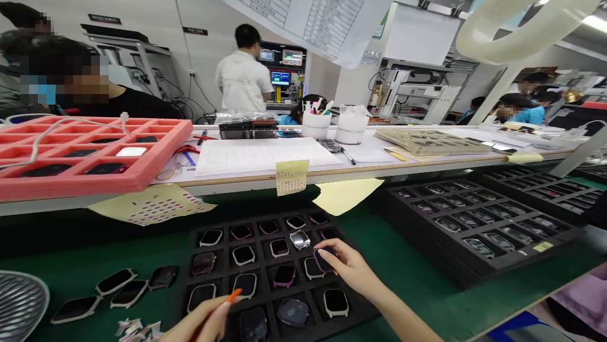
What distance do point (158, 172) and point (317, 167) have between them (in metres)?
0.30

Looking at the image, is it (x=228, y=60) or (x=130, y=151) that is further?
(x=228, y=60)

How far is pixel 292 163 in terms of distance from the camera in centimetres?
35.5

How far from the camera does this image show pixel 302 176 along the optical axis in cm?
40.4

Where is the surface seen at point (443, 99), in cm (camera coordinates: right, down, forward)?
(81.9, -55.5, 105.9)

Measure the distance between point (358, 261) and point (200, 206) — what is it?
32.7 cm

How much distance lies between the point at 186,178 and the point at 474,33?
562 mm

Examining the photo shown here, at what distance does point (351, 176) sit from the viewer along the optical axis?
1.507 feet

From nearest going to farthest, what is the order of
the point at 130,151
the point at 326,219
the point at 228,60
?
1. the point at 130,151
2. the point at 326,219
3. the point at 228,60

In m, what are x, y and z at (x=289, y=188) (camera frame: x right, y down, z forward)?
(-0.030, 0.050, 0.415)

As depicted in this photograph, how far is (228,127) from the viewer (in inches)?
20.81

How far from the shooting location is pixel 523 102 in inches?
60.48

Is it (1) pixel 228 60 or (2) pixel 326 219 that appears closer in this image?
(2) pixel 326 219

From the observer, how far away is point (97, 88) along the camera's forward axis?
2.686ft

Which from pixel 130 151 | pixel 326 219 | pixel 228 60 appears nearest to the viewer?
pixel 130 151

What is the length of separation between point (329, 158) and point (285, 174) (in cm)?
13.4

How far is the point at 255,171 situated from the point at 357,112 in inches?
14.66

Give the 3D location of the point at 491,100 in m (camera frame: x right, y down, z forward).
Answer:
(1.010, -0.502, 0.966)

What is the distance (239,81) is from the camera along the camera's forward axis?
146.0cm

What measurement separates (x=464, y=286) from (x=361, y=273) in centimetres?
28.2

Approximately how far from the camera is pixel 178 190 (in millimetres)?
339

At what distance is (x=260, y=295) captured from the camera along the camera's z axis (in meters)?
0.35
